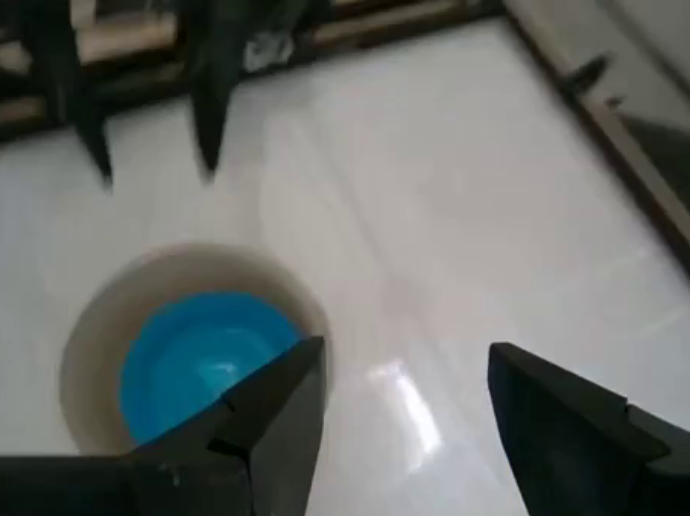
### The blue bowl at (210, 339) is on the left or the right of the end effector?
Pretty sure it's left.

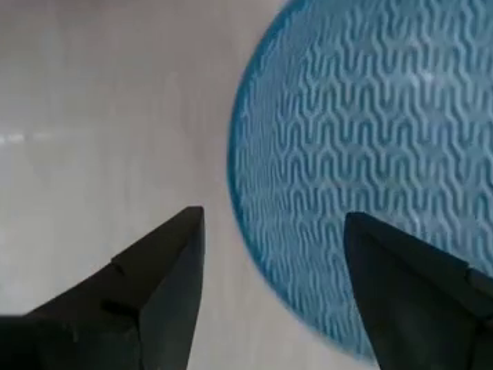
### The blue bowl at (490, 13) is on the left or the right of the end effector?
Pretty sure it's right.

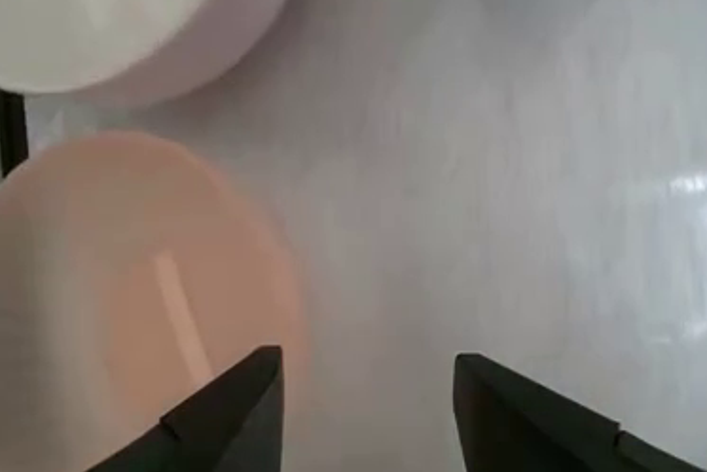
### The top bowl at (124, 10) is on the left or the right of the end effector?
Pretty sure it's left.

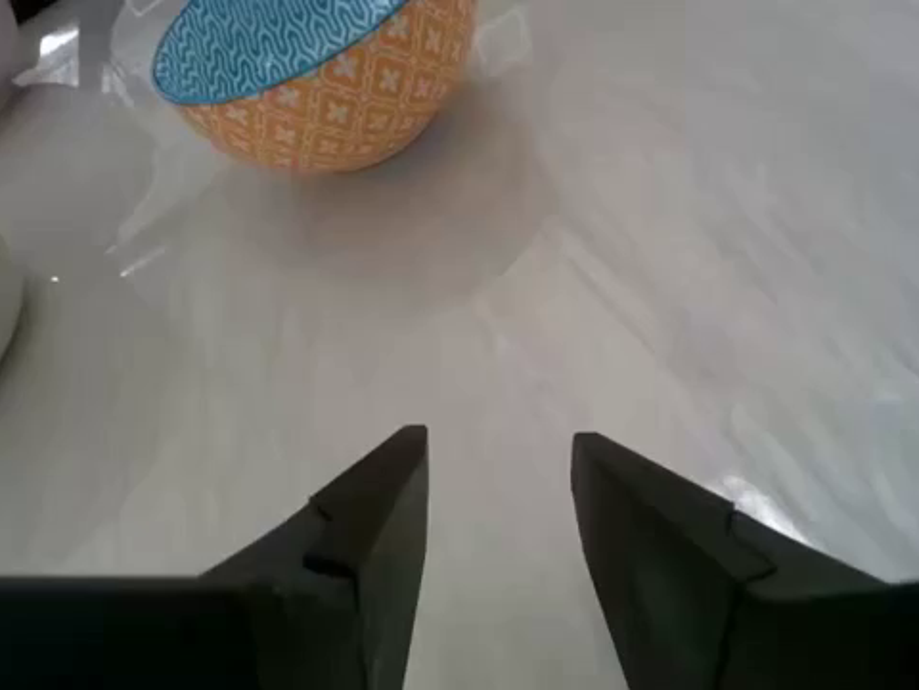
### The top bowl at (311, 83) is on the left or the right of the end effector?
Pretty sure it's left.

